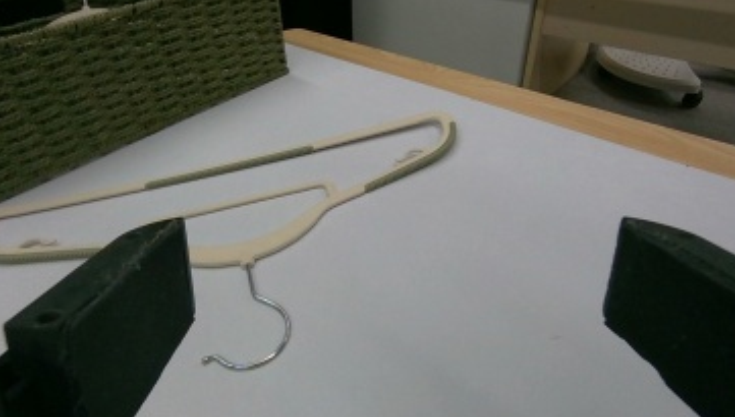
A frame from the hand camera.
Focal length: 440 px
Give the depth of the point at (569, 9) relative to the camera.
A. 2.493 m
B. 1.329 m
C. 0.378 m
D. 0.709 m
B
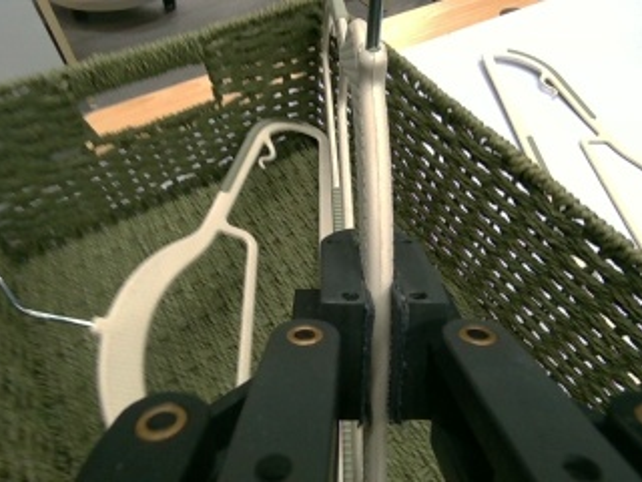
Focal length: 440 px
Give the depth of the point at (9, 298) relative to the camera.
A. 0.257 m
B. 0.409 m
A
